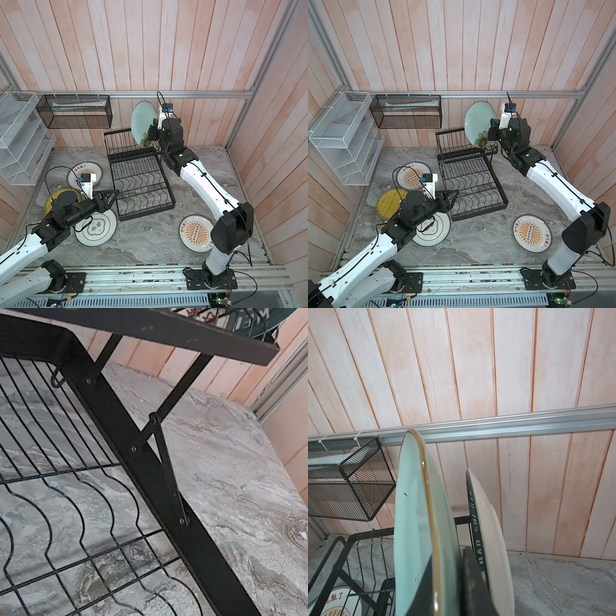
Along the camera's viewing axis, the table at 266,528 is 615 mm out.
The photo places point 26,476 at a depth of 437 mm.
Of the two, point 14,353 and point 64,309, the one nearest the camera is point 64,309.
